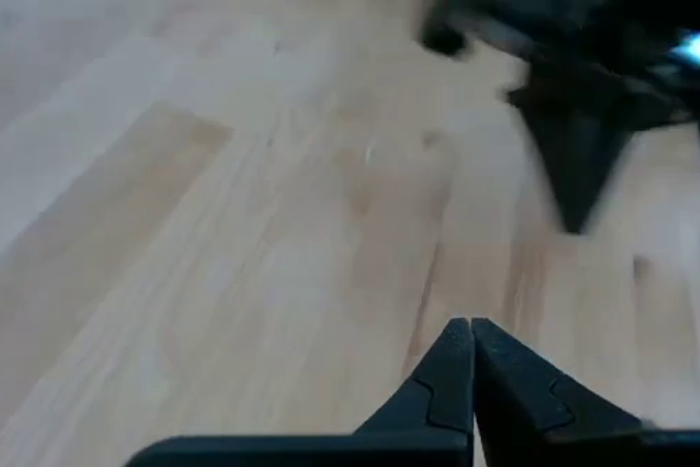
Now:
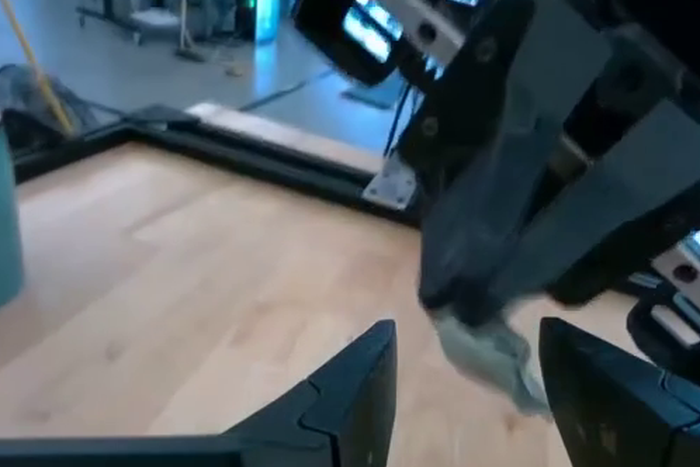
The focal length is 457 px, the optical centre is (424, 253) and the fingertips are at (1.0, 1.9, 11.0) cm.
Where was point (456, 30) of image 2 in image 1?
out of view
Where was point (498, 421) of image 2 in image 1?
[417, 138]
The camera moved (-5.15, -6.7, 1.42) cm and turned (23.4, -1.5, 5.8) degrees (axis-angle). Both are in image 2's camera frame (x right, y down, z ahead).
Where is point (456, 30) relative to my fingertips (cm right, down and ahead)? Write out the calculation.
In image 1: out of view, so can't triangulate
Estimated depth ≈ 12.1 cm
Right of the camera = (x − centre x) × depth ÷ focal length = (456 − 424) × 12.1 ÷ 457 = 0.8 cm
Down from the camera = (y − centre y) × depth ÷ focal length = (30 − 253) × 12.1 ÷ 457 = -5.9 cm
From the fingertips = (right, down, depth) − fingertips = (0.8, -5.9, 12.1) − (1.0, 1.9, 11.0) = (-0.2, -7.8, 1.1) cm
Between the fingers? no
